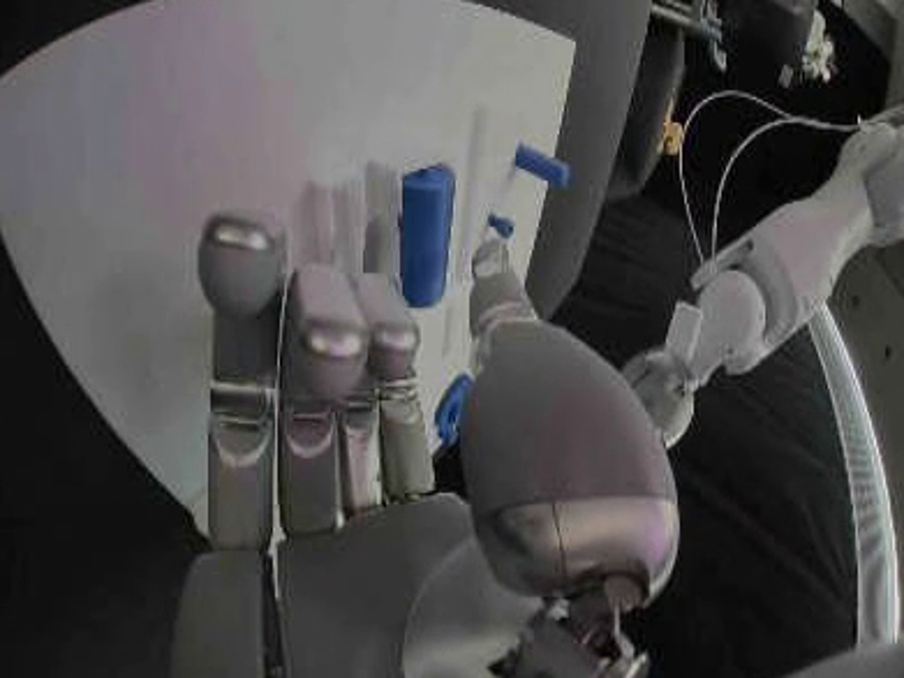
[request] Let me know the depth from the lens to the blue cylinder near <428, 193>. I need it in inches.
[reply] Roughly 5.2 in.
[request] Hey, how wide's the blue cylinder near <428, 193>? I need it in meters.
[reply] Roughly 0.024 m.
